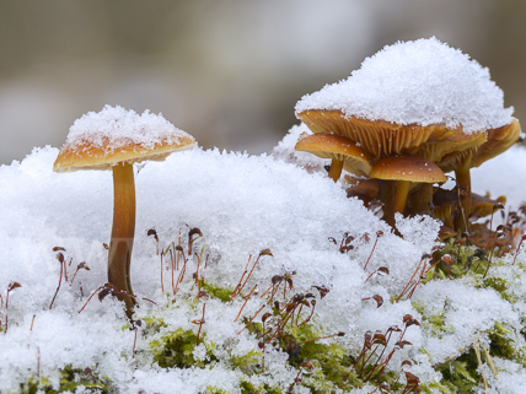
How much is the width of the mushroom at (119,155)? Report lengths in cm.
2
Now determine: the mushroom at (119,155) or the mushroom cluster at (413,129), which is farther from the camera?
mushroom cluster
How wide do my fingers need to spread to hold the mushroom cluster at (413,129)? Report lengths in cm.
4
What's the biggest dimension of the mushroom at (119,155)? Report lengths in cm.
3
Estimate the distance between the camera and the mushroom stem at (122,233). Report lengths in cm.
9
